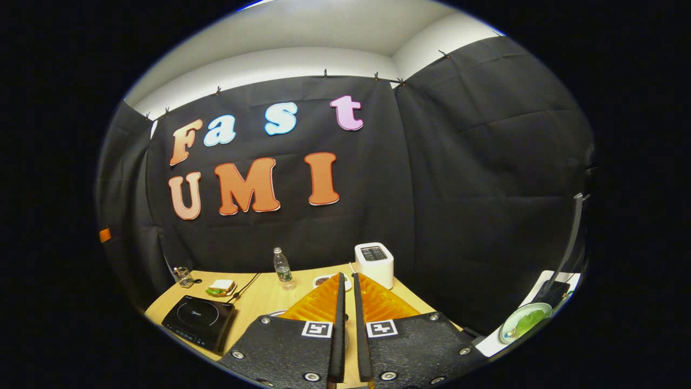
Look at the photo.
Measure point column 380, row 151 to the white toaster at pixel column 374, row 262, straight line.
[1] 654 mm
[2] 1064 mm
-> 1
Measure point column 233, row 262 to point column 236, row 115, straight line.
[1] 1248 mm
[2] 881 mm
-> 2
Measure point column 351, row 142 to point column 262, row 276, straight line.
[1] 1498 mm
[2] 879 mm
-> 2
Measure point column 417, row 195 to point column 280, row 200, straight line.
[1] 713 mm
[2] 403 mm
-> 1
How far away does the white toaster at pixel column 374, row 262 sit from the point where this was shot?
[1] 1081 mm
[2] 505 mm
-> 2
